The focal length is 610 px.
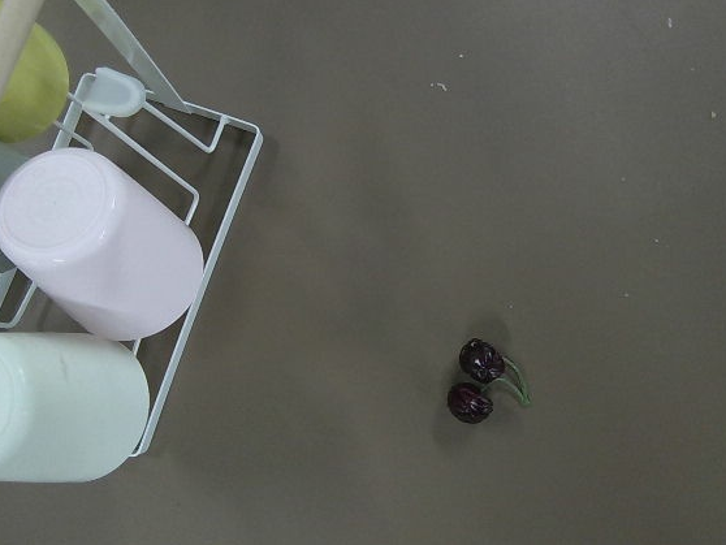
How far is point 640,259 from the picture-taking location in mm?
398

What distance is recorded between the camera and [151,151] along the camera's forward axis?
41.2cm

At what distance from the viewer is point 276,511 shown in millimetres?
375

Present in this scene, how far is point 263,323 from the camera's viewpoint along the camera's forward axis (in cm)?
39.3

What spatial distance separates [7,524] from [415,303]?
294 mm

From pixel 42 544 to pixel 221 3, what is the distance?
14.96 inches

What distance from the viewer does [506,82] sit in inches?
16.43

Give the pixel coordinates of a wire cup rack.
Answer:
[234, 204]

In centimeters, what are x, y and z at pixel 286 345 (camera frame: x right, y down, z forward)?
(-4.9, 4.7, 39.1)

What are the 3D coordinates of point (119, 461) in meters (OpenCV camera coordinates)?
(-0.118, 0.092, 0.291)

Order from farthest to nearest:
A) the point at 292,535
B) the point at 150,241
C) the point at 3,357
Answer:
the point at 292,535
the point at 150,241
the point at 3,357

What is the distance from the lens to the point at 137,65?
13.84 inches

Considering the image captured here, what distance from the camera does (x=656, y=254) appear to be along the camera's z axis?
0.398 m

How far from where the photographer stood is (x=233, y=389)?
1.269ft

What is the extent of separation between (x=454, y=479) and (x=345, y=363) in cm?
9.8

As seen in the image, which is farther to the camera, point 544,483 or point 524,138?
point 524,138

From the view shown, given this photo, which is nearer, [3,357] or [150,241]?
[3,357]

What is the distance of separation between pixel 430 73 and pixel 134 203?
0.793 feet
